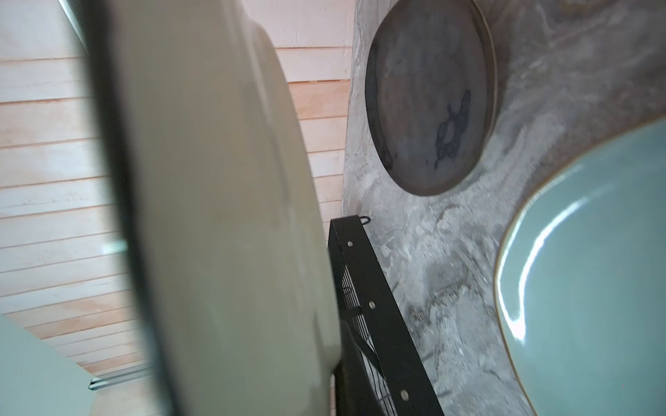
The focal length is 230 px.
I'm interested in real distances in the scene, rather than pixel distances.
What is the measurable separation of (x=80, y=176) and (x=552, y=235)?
0.68 metres

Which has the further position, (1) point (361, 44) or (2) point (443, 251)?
(1) point (361, 44)

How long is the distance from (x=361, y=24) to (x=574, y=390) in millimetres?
417

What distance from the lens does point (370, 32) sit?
322 mm

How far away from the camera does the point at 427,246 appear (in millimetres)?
269

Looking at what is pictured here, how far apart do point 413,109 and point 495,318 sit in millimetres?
194

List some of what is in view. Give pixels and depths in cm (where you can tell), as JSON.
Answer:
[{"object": "cream plate", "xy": [223, 180]}, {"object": "black plate", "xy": [428, 97], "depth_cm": 21.7}]

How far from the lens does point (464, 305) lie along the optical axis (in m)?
0.22

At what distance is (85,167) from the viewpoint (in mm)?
446

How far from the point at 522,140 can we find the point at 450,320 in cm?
18.3

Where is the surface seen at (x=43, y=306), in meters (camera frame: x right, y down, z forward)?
(-0.751, 0.265, 0.638)

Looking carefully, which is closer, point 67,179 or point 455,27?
point 455,27

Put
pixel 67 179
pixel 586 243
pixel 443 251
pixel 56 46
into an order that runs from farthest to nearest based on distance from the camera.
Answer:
pixel 67 179 > pixel 56 46 > pixel 443 251 > pixel 586 243

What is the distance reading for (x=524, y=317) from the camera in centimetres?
14.9

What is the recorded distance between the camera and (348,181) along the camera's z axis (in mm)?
510

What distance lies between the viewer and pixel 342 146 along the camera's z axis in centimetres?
52.6

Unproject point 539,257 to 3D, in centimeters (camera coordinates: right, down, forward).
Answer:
(13.2, 2.9, 13.8)

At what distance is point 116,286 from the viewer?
2.144ft
